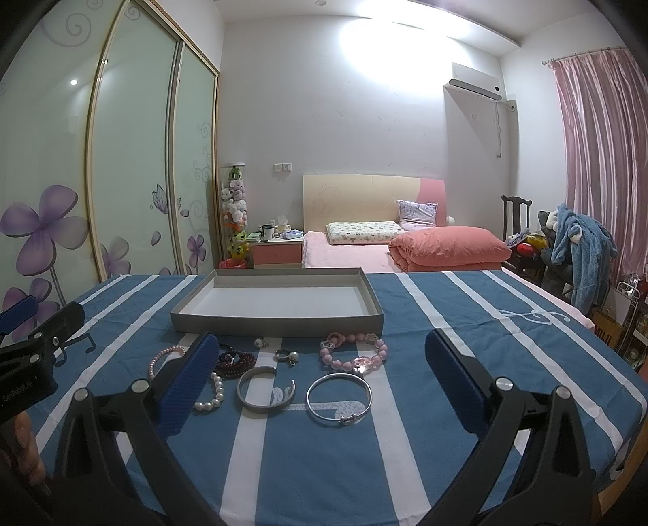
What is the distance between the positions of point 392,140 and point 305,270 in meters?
2.226

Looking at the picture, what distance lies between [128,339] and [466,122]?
10.509 feet

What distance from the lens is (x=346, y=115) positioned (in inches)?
83.71

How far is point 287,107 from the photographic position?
2.071 meters

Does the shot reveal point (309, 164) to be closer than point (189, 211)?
No

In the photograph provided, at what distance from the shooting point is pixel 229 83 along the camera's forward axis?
1.938m

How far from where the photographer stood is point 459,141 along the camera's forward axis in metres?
2.222

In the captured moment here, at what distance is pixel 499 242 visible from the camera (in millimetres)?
1224

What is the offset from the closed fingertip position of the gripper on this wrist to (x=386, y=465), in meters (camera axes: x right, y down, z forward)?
(0.052, 0.131, 0.022)

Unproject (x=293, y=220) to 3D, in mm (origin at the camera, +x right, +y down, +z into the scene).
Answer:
(-287, -426, 2401)

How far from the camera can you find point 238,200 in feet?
7.030

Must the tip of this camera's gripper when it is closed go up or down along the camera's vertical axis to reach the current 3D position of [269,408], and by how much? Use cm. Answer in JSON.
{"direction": "down", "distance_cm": 10.5}

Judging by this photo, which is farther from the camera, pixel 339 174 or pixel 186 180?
pixel 339 174

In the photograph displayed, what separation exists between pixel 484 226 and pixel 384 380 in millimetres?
2973

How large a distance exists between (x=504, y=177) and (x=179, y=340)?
3403 mm

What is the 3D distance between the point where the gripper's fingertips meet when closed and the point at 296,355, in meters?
0.185

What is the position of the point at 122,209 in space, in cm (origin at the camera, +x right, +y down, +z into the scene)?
(-104.8, -28.3, 96.6)

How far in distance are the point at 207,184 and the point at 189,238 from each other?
641 mm

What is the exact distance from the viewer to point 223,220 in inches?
88.01

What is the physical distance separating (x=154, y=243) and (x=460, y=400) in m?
1.659

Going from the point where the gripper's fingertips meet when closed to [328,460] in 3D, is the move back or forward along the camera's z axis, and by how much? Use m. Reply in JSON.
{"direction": "forward", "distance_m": 0.032}

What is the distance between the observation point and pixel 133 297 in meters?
0.443

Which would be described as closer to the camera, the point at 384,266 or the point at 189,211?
the point at 384,266

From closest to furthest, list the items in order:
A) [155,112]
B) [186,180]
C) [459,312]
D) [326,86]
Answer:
[459,312] → [155,112] → [186,180] → [326,86]

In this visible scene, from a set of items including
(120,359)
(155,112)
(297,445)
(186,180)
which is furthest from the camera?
(186,180)

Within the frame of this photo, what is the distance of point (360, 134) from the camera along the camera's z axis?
2189mm

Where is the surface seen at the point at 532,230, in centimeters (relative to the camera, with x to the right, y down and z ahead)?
(236.4, -37.8, 204.7)
